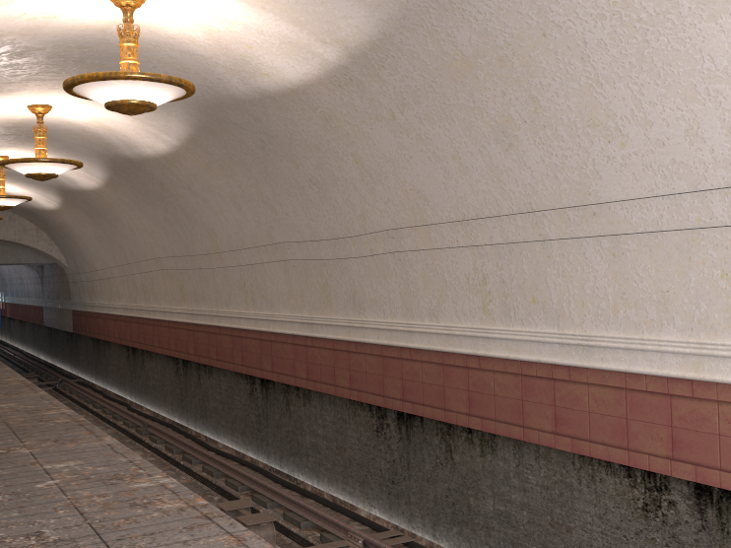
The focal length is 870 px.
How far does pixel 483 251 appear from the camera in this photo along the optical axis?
7.54 metres

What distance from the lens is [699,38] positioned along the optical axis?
477cm

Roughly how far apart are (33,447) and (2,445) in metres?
0.50

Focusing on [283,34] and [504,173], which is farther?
[283,34]

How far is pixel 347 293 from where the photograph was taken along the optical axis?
10.0 m

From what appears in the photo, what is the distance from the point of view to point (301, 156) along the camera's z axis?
9445mm

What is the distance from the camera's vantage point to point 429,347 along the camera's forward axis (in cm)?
849

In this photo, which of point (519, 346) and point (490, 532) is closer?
point (519, 346)

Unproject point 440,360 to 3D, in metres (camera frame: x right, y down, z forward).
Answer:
(0.72, 0.83, 8.37)

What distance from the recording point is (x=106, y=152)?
13.6 metres

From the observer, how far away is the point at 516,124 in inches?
253

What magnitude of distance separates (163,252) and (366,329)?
765cm

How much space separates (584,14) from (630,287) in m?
1.96

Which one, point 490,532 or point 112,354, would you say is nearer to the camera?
point 490,532

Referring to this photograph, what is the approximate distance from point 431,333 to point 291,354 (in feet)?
11.7

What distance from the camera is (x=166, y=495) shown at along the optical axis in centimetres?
713

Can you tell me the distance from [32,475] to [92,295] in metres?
15.8

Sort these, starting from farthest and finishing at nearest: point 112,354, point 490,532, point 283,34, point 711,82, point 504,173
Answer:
point 112,354 → point 490,532 → point 283,34 → point 504,173 → point 711,82

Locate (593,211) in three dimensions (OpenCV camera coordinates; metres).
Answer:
(1.64, -0.45, 6.22)

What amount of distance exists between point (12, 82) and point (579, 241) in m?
6.57

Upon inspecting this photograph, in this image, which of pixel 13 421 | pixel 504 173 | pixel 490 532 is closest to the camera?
pixel 504 173

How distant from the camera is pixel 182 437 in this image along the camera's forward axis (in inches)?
609

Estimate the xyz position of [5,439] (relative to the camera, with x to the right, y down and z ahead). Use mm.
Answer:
(-4082, 1871, 10051)
